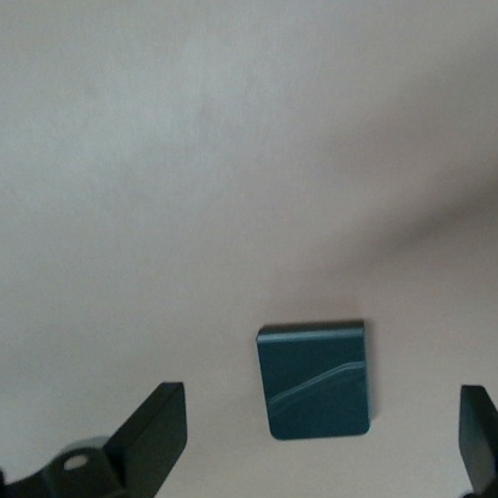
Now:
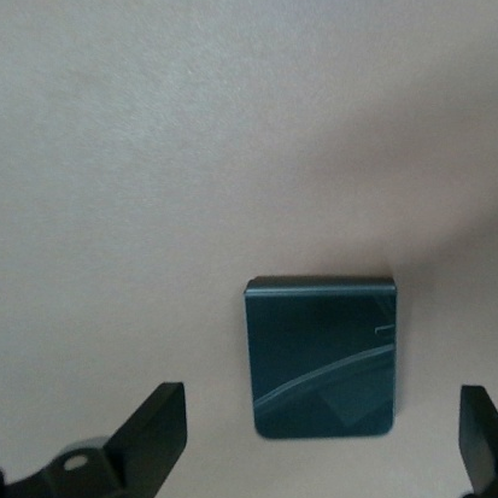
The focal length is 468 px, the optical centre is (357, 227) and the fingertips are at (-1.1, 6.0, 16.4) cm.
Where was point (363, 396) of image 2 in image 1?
[345, 403]
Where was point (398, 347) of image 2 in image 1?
[371, 367]
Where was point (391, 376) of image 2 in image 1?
[364, 387]
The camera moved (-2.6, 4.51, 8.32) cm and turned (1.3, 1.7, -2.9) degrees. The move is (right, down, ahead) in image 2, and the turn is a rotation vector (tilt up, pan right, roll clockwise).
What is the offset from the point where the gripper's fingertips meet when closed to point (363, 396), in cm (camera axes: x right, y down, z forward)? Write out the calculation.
Match in image 1: (345, 403)
Lens distortion: small
Without the rotation = (345, 403) rotated by (-1.3, -1.7, 2.9) degrees = (322, 414)
Parallax in x = 322 - 363 = -41 px
Pixels from centre = 322 - 357 = -35 px
Depth = (focal length · move right - pixels from centre · move ahead) / parallax = (468 · (-2.6) - (-35) · 8.32) / (-41) = (-1216.8 - (-291.2)) / (-41) = -925.6 / (-41) = 22.6 cm
Right of the camera = (x - centre x) · depth / focal length = (363 - 357) · 22.6 / 468 = 0.3 cm
Down from the camera = (y - centre y) · depth / focal length = (396 - 227) · 22.6 / 468 = 8.2 cm
From the fingertips = (right, down, depth) - fingertips = (0.3, 8.2, 22.6) - (-1.1, 6.0, 16.4) = (1.4, 2.2, 6.2) cm
If I closed now, would that point be between the fingertips? no
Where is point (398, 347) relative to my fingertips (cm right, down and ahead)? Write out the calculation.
Match in image 1: (371, 367)
Lens distortion: small
Without the rotation = (371, 367) rotated by (-1.3, -1.7, 2.9) degrees = (350, 379)
Parallax in x = 350 - 398 = -48 px
Pixels from centre = 350 - 357 = -7 px
Depth = (focal length · move right - pixels from centre · move ahead) / parallax = (468 · (-2.6) - (-7) · 8.32) / (-48) = (-1216.8 - (-58.24)) / (-48) = -1158.56 / (-48) = 24.1 cm
Right of the camera = (x - centre x) · depth / focal length = (398 - 357) · 24.1 / 468 = 2.1 cm
Down from the camera = (y - centre y) · depth / focal length = (347 - 227) · 24.1 / 468 = 6.2 cm
From the fingertips = (right, down, depth) - fingertips = (2.1, 6.2, 24.1) - (-1.1, 6.0, 16.4) = (3.2, 0.2, 7.7) cm
If I closed now, would that point be between the fingertips? no
